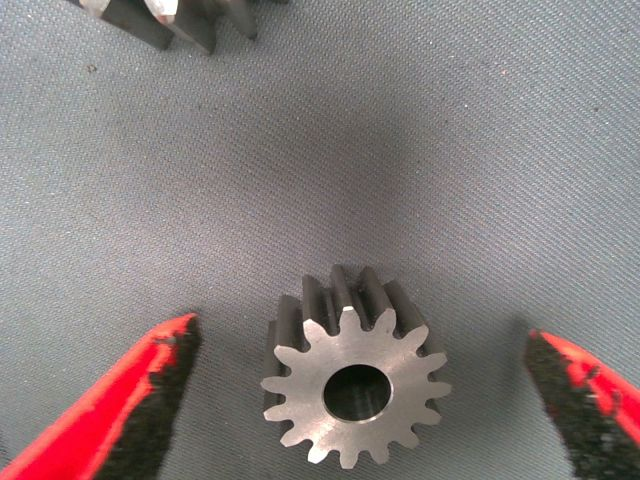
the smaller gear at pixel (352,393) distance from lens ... 3.5 inches
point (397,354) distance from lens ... 3.2 inches
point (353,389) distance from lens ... 3.6 inches
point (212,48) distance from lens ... 3.3 inches
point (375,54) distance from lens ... 3.5 inches
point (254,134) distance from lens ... 3.6 inches
